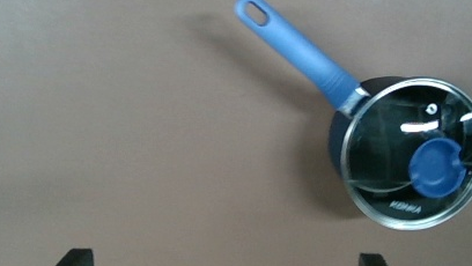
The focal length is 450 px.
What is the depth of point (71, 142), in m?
0.541
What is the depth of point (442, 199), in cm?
50.2
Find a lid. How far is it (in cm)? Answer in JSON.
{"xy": [414, 156], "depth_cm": 46.0}
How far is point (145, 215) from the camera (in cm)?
56.4
